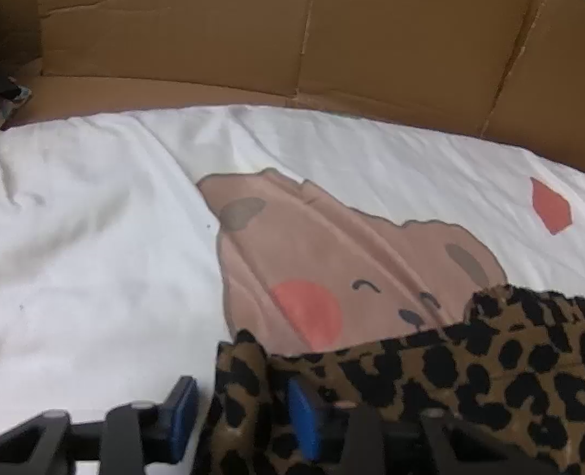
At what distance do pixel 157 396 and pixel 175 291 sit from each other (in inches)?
1.99

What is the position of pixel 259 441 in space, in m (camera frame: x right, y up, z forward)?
(-0.010, -0.070, 0.125)

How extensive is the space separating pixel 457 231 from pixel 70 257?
221 mm

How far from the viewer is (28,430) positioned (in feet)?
0.228

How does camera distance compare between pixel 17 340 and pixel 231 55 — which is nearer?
pixel 17 340

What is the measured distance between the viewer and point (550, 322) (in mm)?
185

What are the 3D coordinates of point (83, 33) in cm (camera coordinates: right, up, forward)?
(-19.4, 20.8, 31.4)

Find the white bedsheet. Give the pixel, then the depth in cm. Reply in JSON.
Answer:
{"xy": [72, 259], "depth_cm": 17.1}

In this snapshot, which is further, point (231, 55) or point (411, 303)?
point (231, 55)

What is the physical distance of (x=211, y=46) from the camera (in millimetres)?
343

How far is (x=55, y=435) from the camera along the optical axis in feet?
0.226

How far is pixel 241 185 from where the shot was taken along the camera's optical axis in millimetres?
228

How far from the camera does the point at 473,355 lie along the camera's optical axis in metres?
0.167

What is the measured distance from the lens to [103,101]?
0.315 meters

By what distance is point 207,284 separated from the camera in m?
0.174

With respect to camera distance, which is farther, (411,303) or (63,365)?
(411,303)

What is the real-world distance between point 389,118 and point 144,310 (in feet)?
1.038

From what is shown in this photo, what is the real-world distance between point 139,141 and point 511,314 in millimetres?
248
